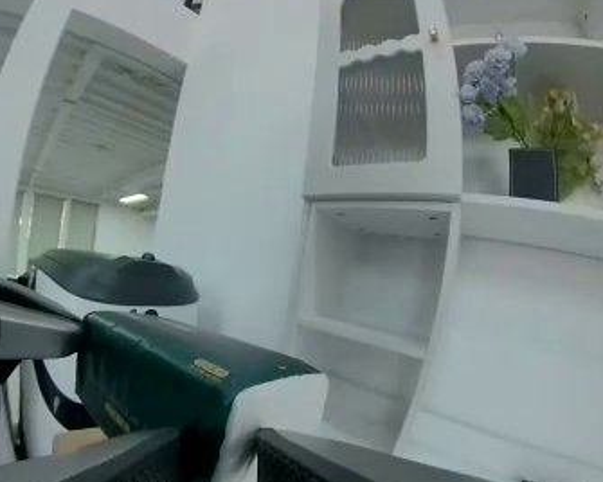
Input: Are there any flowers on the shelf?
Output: Yes, there are flowers on a shelf at the upper right.
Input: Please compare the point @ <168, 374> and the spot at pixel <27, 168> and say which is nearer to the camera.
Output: point @ <168, 374>
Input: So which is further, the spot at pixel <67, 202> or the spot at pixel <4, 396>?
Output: spot at pixel <67, 202>
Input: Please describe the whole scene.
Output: The view is tilted, with dark gripper parts along the bottom and left edges around a dark green object with a white end. Behind it is a white cabinet with open shelves, a door with a ribbed glass panel, and bluish flowers in a dark pot. On the left, a white object with a dark top stands near an opening that shows a ceiling with a light on.
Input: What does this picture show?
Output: A gripper is near a dark green and white box-like object, in front of a white cabinet with shelves and flowers.
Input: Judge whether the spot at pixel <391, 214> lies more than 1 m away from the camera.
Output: no
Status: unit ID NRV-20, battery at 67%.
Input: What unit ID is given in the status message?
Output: The unit ID is NRV-20.
